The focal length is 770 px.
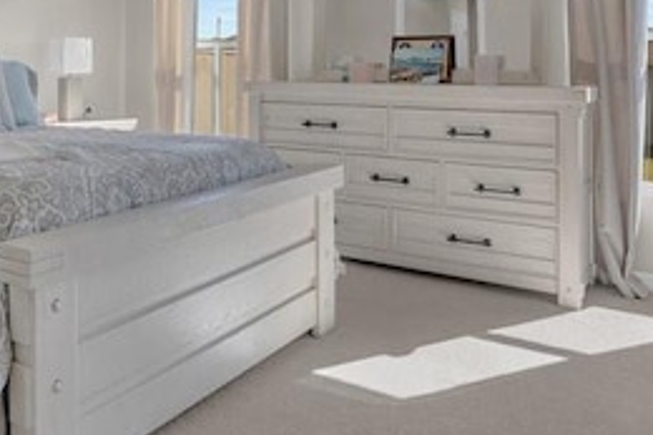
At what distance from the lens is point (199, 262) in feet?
7.81

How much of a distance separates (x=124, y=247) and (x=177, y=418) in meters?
0.70

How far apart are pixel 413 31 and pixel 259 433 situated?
2.83 m

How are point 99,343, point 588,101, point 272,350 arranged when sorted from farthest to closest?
point 588,101
point 272,350
point 99,343

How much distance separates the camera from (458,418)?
2.63 meters

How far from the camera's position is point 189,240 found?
231cm

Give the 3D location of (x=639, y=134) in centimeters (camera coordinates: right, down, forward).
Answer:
(144, -42, 411)

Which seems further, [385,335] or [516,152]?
[516,152]

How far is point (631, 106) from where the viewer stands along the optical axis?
408cm

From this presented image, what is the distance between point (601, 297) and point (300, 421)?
2112 millimetres

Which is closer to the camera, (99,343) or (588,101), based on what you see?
(99,343)

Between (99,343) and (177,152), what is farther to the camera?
(177,152)

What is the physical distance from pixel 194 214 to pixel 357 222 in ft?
7.18

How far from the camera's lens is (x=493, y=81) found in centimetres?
422

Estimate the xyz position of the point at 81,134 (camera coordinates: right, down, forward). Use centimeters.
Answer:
(-104, -35, 314)

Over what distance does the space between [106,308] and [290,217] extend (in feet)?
3.55

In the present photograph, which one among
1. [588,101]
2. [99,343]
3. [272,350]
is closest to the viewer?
[99,343]

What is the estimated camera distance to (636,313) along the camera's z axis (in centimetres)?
390

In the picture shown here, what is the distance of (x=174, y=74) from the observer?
5.20m

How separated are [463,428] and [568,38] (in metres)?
2.37

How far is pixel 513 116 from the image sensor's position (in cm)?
391

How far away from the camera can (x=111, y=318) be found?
200 centimetres

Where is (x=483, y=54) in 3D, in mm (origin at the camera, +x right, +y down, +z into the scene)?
(805, -887, 4349)
